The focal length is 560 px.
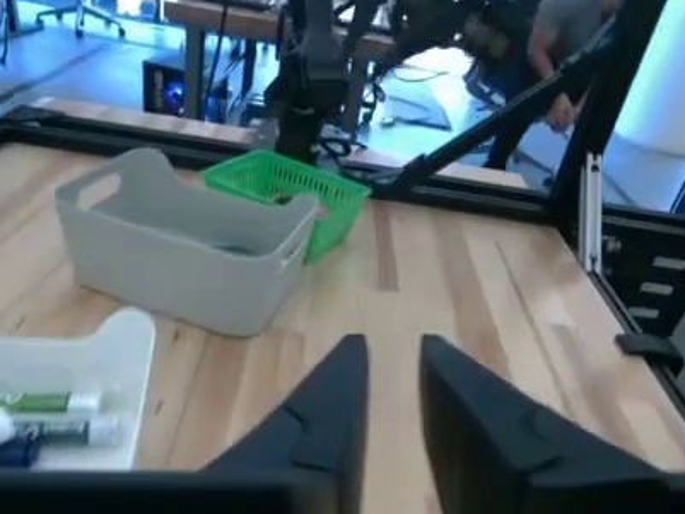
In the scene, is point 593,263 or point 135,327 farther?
point 593,263

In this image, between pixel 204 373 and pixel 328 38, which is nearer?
pixel 204 373

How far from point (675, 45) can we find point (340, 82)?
3.677 metres

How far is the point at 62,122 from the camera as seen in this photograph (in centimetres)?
74.7

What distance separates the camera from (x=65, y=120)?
74.7cm

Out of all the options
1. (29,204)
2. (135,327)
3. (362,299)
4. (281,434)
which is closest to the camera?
(281,434)

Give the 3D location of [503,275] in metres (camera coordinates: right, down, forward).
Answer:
(0.177, 0.021, 0.609)

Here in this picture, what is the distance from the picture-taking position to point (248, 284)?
423 mm

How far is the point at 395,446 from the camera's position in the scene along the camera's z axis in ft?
1.241

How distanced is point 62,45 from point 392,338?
4715mm

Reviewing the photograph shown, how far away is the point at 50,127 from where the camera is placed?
29.07 inches

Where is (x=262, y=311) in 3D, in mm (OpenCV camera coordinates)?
(-65, 44, 447)

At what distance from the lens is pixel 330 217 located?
0.555 meters

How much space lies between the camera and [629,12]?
620mm

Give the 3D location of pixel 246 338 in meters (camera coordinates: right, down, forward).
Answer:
(-0.078, 0.067, 0.453)

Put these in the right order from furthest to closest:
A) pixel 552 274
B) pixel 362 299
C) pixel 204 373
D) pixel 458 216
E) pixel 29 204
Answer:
1. pixel 458 216
2. pixel 552 274
3. pixel 29 204
4. pixel 362 299
5. pixel 204 373

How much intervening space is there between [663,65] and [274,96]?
12.079 feet

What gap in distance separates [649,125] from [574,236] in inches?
139.21

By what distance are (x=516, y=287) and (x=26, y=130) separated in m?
0.633

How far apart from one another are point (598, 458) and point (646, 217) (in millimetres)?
817

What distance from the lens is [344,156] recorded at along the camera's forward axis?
73.5cm

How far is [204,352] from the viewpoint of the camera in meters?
0.430
